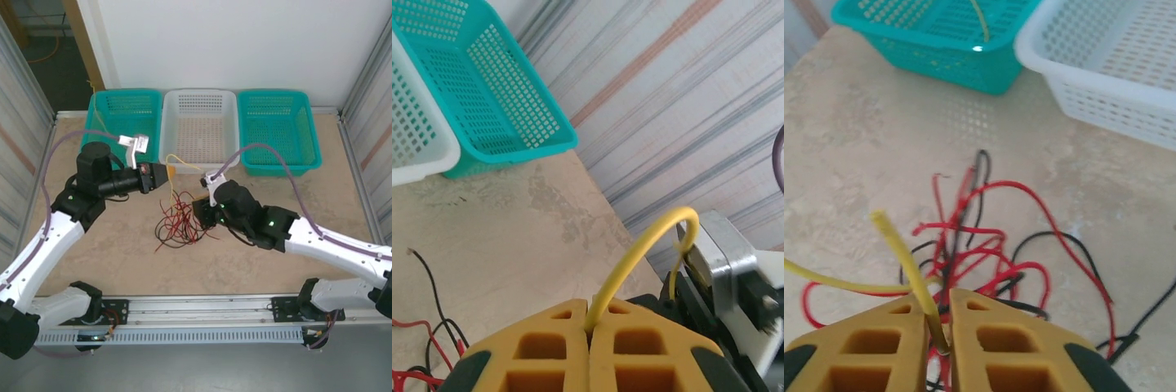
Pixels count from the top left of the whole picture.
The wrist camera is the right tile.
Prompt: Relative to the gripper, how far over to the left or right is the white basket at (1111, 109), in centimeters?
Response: 14.8 cm to the right.

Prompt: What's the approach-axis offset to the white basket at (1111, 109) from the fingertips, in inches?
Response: Approx. 8.8 in.

